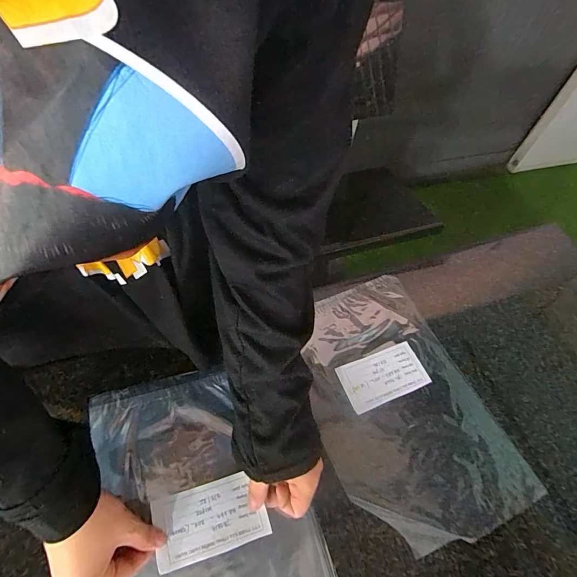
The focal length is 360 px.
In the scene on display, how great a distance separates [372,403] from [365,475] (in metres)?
0.078

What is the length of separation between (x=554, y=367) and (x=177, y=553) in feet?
1.598

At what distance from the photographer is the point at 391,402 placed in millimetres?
424

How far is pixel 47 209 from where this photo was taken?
11.6 centimetres

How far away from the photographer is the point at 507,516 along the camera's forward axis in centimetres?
37.3

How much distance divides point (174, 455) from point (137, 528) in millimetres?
75

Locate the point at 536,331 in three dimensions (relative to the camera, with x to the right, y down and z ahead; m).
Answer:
(0.339, 0.059, 0.504)

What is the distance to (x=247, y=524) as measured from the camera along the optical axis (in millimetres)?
334

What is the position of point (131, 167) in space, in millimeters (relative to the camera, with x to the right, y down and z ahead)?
(-53, -40, 117)

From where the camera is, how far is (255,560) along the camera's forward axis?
1.075 feet

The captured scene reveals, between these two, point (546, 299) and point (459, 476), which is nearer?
point (459, 476)

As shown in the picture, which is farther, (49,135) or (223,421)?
(223,421)

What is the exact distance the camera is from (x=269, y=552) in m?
0.330

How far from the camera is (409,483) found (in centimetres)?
37.9

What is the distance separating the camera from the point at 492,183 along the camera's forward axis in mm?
1630

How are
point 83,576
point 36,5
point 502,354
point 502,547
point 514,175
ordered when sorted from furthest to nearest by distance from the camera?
point 514,175 → point 502,354 → point 502,547 → point 83,576 → point 36,5

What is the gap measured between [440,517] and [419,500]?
0.075 ft

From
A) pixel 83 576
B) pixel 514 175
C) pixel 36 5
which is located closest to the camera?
pixel 36 5

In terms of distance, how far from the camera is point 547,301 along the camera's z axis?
1.774 ft

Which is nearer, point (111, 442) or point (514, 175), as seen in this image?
point (111, 442)

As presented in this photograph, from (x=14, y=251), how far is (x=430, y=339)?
1.491 feet

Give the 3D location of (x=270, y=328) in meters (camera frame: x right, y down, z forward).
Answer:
(-0.015, 0.033, 0.287)

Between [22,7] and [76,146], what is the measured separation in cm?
3.7
